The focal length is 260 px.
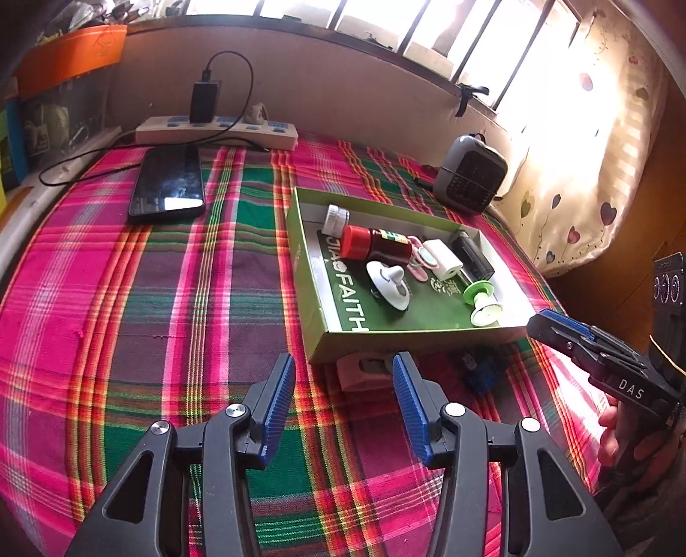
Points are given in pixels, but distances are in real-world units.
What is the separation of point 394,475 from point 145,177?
332 millimetres

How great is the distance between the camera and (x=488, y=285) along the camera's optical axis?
0.228m

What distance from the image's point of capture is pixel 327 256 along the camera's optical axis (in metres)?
0.219

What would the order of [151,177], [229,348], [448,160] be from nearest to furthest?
[229,348]
[151,177]
[448,160]

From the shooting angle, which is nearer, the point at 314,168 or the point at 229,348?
the point at 229,348

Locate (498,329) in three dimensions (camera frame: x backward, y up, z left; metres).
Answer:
(-0.188, -0.031, -0.127)

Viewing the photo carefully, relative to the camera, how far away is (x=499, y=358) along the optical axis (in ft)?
0.705

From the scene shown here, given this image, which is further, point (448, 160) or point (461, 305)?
point (448, 160)

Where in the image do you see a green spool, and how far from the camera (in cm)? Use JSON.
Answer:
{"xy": [482, 302], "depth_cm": 21.6}

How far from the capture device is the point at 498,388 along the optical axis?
19.3cm

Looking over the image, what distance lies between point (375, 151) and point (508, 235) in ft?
1.094

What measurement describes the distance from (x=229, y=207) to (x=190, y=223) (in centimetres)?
4.1

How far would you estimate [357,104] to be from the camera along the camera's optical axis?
416mm

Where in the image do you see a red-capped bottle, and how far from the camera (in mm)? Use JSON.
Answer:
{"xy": [377, 244], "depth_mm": 208}

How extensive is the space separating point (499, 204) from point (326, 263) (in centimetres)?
63.0

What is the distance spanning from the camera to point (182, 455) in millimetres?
61

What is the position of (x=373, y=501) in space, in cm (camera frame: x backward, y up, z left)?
(-11.0, -11.5, -1.7)

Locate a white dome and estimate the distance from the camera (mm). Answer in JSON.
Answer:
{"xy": [388, 281], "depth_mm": 188}

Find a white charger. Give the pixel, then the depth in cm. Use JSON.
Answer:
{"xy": [444, 257], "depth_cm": 24.7}

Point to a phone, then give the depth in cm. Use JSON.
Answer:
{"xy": [169, 184], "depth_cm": 20.3}

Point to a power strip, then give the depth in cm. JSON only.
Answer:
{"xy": [215, 129], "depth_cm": 28.9}

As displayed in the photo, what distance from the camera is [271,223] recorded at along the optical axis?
22.6 centimetres

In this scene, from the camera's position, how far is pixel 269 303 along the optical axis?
172 mm
